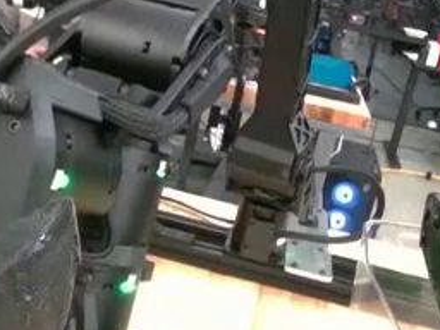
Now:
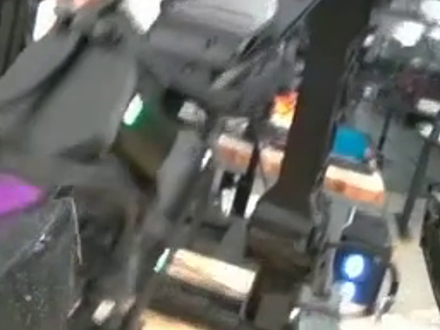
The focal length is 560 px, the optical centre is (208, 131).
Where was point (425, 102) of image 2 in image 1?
[411, 29]
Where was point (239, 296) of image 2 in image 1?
[224, 228]
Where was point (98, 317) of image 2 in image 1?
hidden
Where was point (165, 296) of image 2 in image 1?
[149, 234]
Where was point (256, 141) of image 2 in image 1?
[240, 75]
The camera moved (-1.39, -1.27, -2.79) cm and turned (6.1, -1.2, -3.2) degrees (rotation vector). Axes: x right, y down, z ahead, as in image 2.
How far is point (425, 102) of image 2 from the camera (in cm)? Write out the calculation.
Match in image 1: (411, 29)
Lens distortion: small
With the camera's turn undone = (411, 29) rotated by (-6.1, 1.2, 3.2) degrees = (425, 101)
Parallax in y = 101 - 102 = -1 px, too small to triangulate
Depth ≈ 412.6 cm
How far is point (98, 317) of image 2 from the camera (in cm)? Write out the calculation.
Match in image 1: hidden, so can't triangulate
Depth ≈ 25.6 cm
